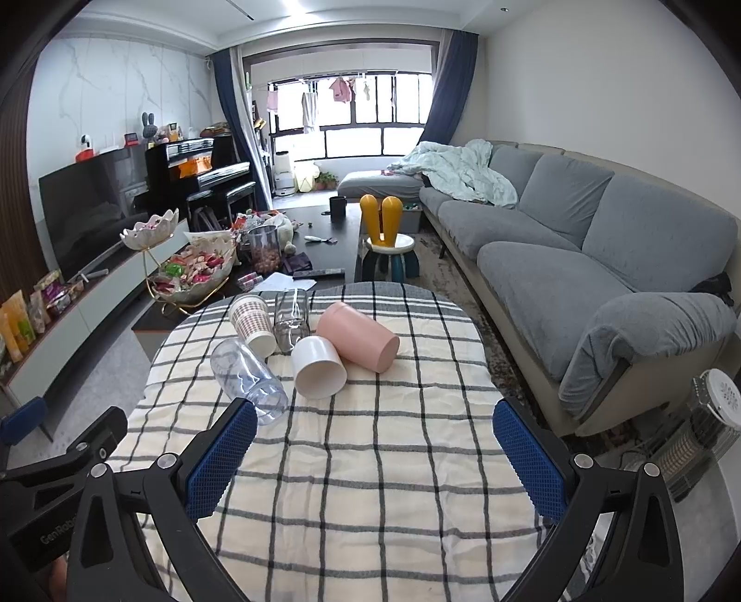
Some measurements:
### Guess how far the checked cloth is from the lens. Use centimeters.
26.1

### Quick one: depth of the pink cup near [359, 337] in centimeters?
38.4

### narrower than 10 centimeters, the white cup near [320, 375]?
Yep

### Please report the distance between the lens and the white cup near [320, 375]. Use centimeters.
34.6

